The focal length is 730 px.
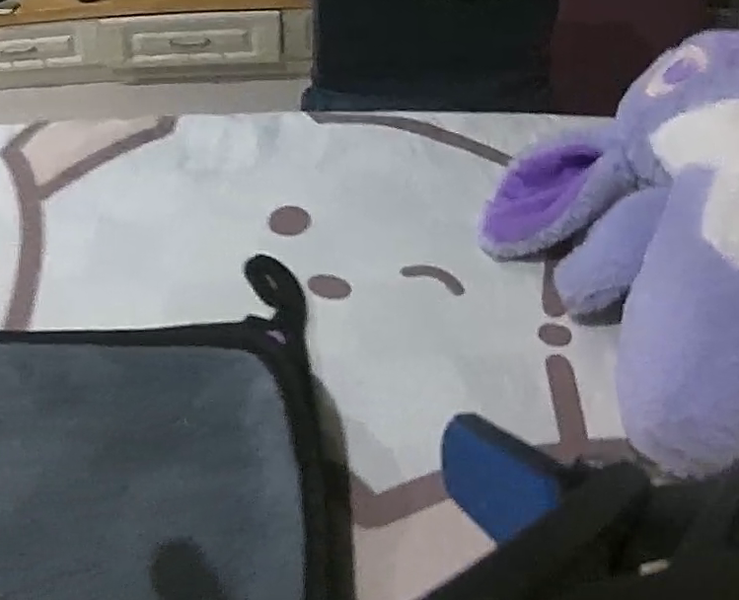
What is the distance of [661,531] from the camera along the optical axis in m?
0.09

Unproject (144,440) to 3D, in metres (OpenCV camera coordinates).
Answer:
(-0.074, 0.048, 0.235)

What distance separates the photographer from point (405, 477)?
245 millimetres

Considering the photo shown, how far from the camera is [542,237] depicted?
316 mm

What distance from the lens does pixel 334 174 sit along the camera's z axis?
14.26 inches

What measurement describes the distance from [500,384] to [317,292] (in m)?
0.09

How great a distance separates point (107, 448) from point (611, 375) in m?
0.19

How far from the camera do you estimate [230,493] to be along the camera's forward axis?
8.70 inches

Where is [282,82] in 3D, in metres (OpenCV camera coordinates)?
(-0.224, -0.587, 1.920)

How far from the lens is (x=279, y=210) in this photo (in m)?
0.34

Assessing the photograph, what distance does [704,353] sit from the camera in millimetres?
226

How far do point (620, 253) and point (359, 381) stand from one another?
0.12 m

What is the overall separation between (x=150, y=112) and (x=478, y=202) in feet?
5.32

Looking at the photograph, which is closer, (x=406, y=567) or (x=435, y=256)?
(x=406, y=567)

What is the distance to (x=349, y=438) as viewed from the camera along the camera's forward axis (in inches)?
10.04

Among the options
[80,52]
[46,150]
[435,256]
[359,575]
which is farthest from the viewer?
[80,52]

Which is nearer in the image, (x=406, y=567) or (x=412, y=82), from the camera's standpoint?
(x=406, y=567)

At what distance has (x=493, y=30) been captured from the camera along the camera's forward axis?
3.339ft

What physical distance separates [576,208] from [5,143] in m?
0.30

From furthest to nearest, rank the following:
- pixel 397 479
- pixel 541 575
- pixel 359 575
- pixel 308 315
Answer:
pixel 308 315 > pixel 397 479 > pixel 359 575 > pixel 541 575

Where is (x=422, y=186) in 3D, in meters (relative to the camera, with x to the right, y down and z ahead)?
(0.027, -0.055, 0.361)

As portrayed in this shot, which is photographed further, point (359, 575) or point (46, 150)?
point (46, 150)

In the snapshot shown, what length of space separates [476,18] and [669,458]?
89.7 centimetres
